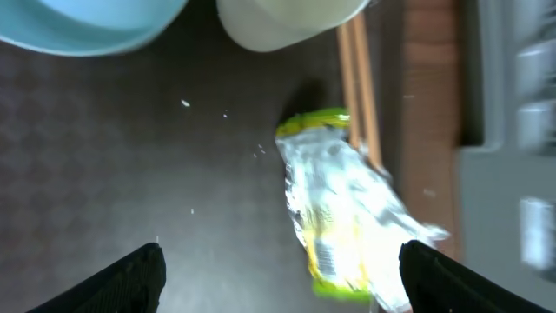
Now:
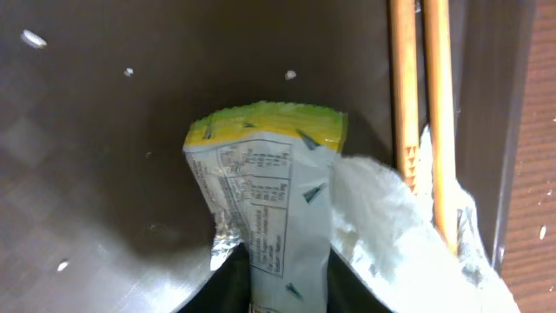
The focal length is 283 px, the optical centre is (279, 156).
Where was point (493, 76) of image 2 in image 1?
[392, 111]
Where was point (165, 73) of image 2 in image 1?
[239, 117]
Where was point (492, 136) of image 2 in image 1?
[394, 141]
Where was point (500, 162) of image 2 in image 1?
[400, 154]
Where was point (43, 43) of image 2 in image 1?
[187, 107]
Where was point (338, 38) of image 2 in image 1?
[316, 98]
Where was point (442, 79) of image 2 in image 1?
[365, 115]
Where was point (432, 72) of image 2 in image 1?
[360, 112]
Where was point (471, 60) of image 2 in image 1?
[380, 104]
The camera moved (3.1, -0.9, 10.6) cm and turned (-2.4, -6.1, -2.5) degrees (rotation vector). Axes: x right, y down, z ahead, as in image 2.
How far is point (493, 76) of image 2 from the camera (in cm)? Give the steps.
In image 1: (392, 111)
Lens distortion: small
Without the rotation = (392, 111) rotated by (2.4, 6.1, 2.5) degrees = (432, 102)
Disparity in x = 432 − 493 = -61 px
Pixels from centre = 432 − 279 = 153 px
Depth = (focal length × move right − pixels from centre × move ahead) ÷ disparity = (283 × 3.1 − 153 × 10.6) ÷ (-61) = (877.3 − 1621.8) ÷ (-61) = -744.5 ÷ (-61) = 12.2 cm
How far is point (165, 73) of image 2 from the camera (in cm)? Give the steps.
In image 1: (239, 117)
Lens distortion: small
Without the rotation = (239, 117) rotated by (2.4, 6.1, 2.5) degrees = (271, 104)
Disparity in x = 271 − 165 = 106 px
Pixels from centre = 271 − 279 = -8 px
Depth = (focal length × move right − pixels from centre × move ahead) ÷ disparity = (283 × 3.1 − (-8) × 10.6) ÷ 106 = (877.3 − (-84.8)) ÷ 106 = 962.1 ÷ 106 = 9.1 cm
